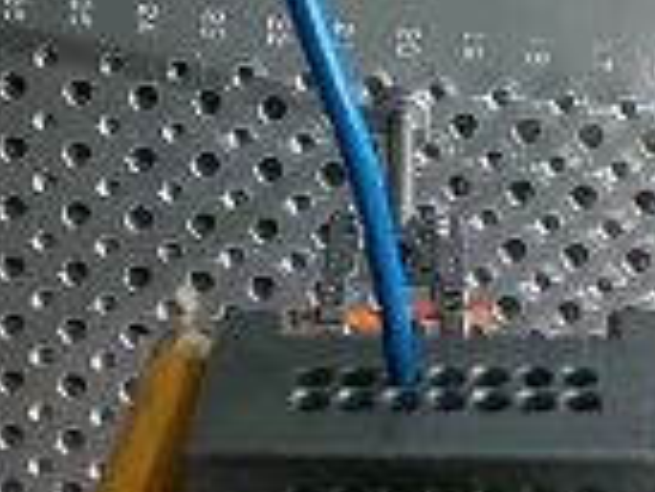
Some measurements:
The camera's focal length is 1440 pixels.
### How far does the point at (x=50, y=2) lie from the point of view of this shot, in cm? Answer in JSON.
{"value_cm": 43.9}

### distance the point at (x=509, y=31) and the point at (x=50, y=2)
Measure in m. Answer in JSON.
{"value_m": 0.139}

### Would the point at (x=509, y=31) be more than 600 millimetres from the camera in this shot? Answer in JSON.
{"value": false}

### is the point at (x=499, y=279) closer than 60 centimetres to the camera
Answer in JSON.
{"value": true}

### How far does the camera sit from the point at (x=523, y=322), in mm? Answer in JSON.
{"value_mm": 467}

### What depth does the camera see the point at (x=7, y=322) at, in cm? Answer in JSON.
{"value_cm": 47.9}

